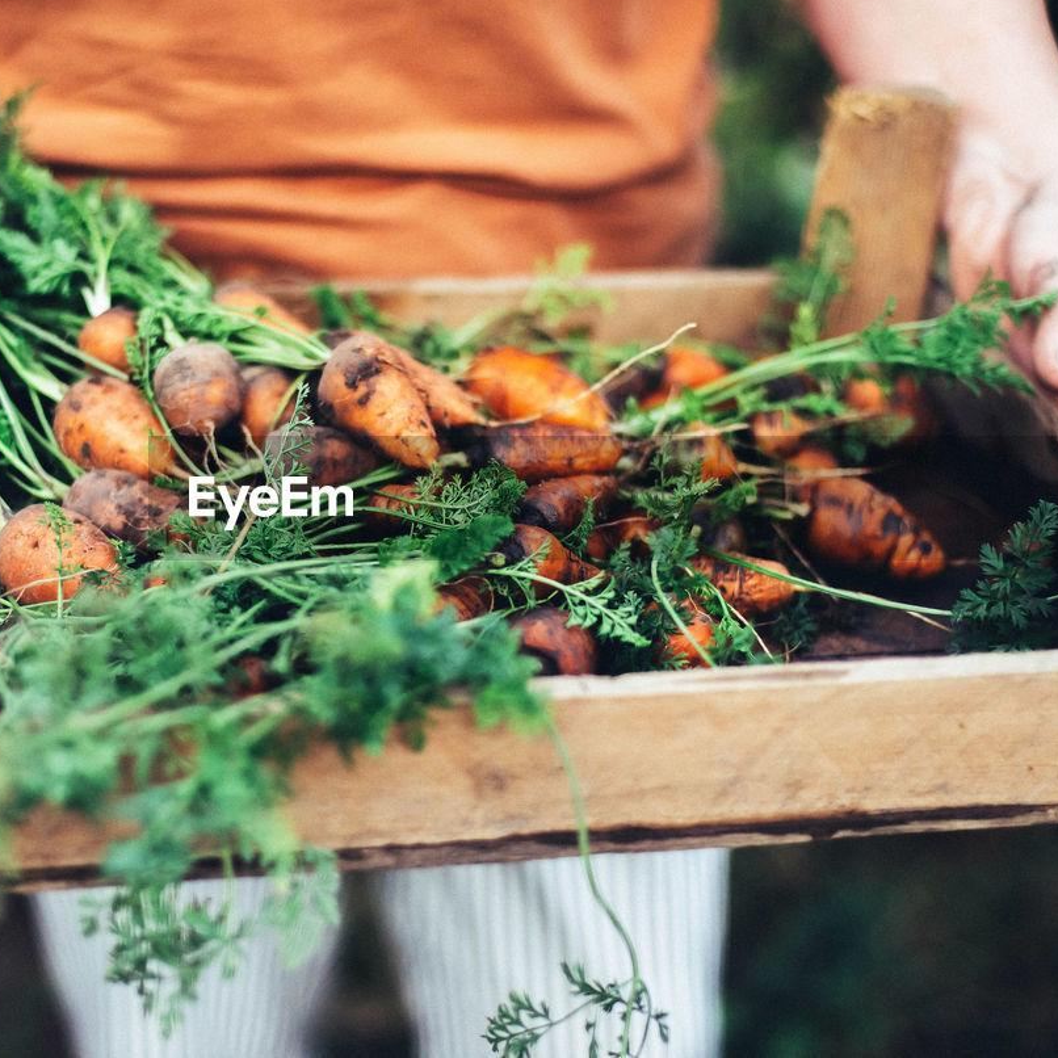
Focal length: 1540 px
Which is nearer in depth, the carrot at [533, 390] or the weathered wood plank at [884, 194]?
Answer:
The carrot.
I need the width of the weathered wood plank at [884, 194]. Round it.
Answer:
0.05 meters.
